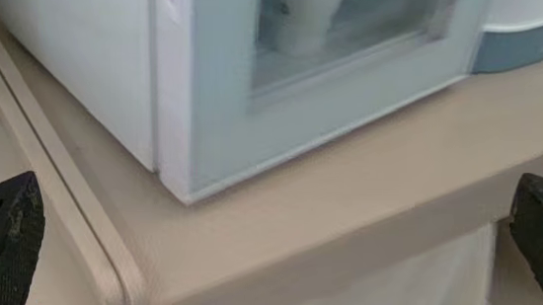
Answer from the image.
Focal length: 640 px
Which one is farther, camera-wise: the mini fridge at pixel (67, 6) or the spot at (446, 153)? The spot at (446, 153).
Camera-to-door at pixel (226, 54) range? 468 millimetres.
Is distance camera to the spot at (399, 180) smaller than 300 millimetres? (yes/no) No.
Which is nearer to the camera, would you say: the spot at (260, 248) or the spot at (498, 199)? The spot at (260, 248).
